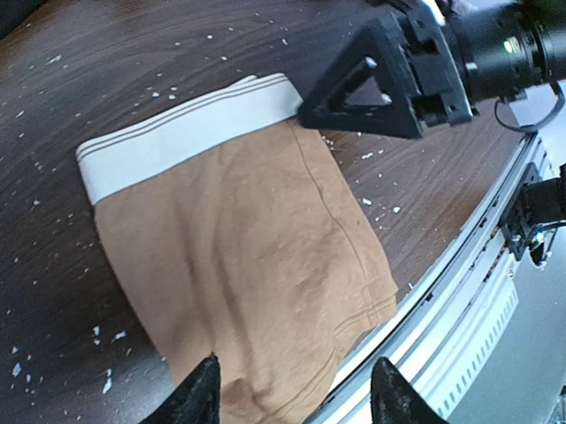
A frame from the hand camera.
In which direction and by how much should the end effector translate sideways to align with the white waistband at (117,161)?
Left: 112 mm.
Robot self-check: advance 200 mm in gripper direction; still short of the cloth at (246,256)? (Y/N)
N.
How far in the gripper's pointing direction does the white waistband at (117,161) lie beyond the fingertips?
99 mm.
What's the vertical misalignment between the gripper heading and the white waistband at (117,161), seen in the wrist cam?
Up: 52 mm.
